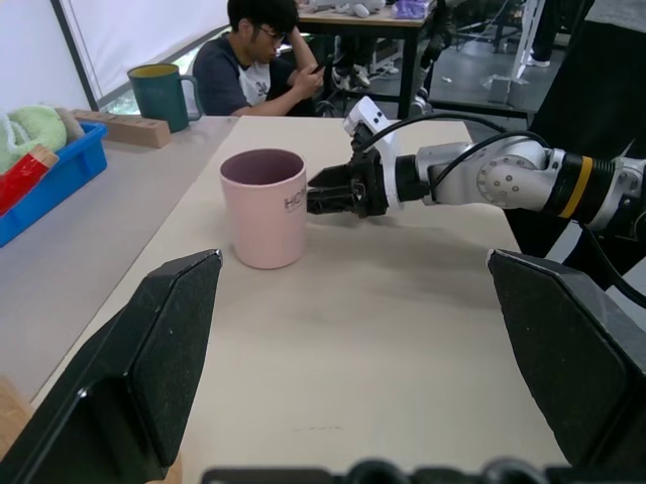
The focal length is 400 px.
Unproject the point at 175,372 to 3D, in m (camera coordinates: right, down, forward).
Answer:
(-0.027, 0.024, 0.073)

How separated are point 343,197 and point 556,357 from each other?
0.36 meters

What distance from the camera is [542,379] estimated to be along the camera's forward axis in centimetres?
8.1

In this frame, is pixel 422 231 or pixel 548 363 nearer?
pixel 548 363

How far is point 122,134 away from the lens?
70.8 cm

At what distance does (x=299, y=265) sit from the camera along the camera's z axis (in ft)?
1.37

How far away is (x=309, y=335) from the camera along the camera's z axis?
348 millimetres

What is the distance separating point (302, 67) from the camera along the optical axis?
136.5cm

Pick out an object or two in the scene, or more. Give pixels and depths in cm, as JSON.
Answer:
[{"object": "mug", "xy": [263, 208], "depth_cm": 36.6}, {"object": "person", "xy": [252, 59], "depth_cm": 129.0}]

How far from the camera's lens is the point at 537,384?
0.271 feet

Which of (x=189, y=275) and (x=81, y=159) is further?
(x=81, y=159)

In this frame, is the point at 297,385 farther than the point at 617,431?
Yes

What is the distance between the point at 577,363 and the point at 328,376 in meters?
0.26

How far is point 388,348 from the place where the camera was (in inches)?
13.26

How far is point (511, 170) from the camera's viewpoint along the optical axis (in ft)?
1.19

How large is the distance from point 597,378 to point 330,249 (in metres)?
0.38

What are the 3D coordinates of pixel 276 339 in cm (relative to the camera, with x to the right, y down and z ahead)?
(-4.0, 8.3, 34.5)

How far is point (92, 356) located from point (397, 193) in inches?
14.74
